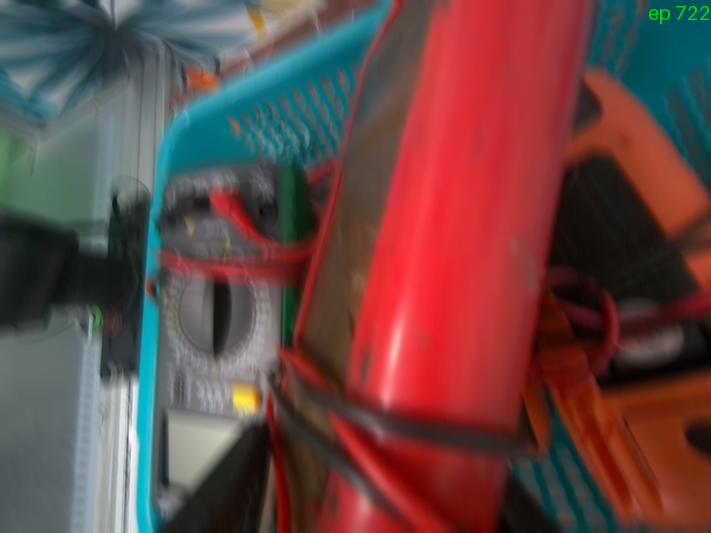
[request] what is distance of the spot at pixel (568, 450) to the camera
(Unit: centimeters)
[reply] The spot at pixel (568, 450) has a depth from the camera of 16.5 cm.
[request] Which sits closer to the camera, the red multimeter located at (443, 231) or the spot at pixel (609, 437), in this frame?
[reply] The nearer to the camera, of the red multimeter located at (443, 231) and the spot at pixel (609, 437), is the red multimeter located at (443, 231).
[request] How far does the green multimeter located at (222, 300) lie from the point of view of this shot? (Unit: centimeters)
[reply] The green multimeter located at (222, 300) has a depth from the camera of 14.2 cm.
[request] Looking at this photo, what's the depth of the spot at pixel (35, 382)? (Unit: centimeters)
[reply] The z-distance from the camera to the spot at pixel (35, 382) is 38.9 cm.
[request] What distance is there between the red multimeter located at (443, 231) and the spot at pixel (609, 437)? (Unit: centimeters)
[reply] The actual distance between the red multimeter located at (443, 231) and the spot at pixel (609, 437) is close to 11.8 cm.
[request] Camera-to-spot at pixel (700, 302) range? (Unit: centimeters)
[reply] The depth of the spot at pixel (700, 302) is 9.8 cm.
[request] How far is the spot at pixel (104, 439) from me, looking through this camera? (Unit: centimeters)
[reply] The camera sees the spot at pixel (104, 439) at a depth of 32.8 cm.
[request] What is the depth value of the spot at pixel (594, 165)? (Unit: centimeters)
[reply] The distance between the lens and the spot at pixel (594, 165) is 12.2 cm.
